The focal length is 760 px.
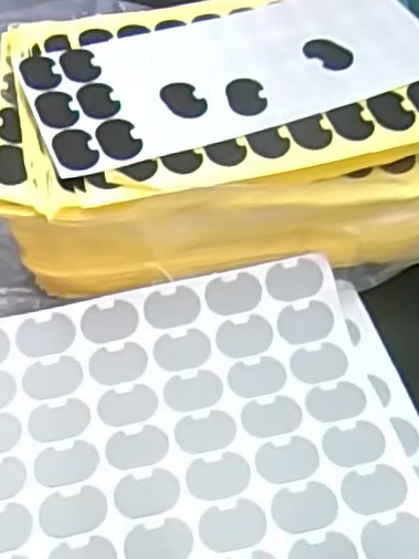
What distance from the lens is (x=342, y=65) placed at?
403 mm

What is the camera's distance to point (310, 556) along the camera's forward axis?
0.328 metres

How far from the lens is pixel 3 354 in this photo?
1.231ft

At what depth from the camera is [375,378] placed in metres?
0.384

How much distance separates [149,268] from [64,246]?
0.148 feet

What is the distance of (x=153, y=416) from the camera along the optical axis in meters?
0.364

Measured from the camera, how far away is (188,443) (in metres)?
0.357

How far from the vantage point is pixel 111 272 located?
392 millimetres

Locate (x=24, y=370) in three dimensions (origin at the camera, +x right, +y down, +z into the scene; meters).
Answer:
(-0.090, 0.044, 0.374)

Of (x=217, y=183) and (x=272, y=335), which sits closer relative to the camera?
(x=217, y=183)

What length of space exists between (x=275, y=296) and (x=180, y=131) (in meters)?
0.098

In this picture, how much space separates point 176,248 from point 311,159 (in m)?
0.083

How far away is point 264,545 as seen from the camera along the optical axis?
32.9 cm

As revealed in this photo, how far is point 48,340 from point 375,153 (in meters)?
0.186

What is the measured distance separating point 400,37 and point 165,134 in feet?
0.504

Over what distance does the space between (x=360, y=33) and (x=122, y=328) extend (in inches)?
8.37

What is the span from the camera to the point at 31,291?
0.406 metres

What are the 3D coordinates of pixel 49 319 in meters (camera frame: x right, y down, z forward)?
(-0.081, 0.020, 0.384)

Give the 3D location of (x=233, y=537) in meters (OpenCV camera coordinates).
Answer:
(0.010, 0.107, 0.331)
